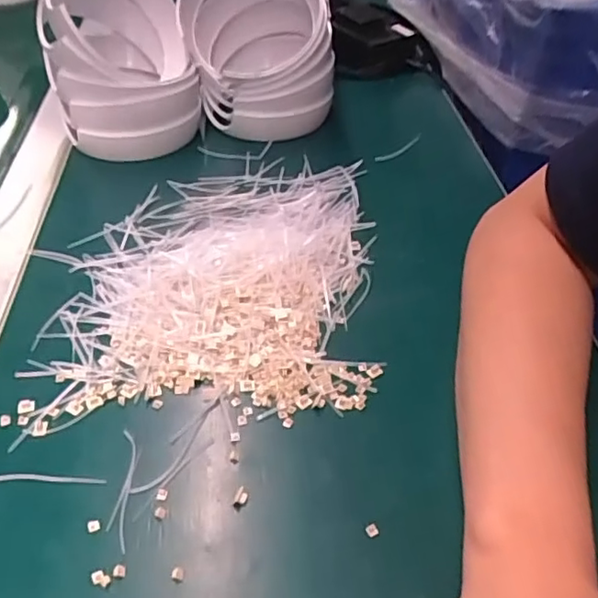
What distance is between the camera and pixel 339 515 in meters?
0.275

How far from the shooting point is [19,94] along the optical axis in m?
1.029

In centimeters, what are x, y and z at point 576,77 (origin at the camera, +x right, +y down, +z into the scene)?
(22.9, -18.3, 50.8)

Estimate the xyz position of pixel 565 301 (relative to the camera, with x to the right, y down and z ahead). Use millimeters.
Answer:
(131, 1, 299)

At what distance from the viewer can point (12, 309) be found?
1.212ft

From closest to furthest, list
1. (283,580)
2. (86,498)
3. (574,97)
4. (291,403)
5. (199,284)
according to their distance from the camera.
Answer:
(283,580) < (86,498) < (291,403) < (199,284) < (574,97)

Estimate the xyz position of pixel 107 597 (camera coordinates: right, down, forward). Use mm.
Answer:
(-78, 121, 247)

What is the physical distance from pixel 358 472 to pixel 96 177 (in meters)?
0.351

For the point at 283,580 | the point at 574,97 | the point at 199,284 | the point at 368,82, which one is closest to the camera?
the point at 283,580

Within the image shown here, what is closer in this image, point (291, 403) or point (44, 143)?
point (291, 403)

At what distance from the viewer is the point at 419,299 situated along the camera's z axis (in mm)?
384

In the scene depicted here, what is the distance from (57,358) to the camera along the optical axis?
345mm

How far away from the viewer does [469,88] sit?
60.9cm

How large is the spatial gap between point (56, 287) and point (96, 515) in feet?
0.542

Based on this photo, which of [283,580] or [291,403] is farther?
[291,403]

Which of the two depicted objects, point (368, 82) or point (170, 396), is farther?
point (368, 82)

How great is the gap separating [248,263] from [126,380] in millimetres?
109

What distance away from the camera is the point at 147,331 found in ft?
1.153

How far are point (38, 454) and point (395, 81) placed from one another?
517 mm

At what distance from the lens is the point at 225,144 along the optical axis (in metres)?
0.531

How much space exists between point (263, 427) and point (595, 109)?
0.406 metres

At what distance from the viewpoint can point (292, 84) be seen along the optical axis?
0.507 m

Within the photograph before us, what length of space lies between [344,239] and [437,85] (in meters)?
0.321
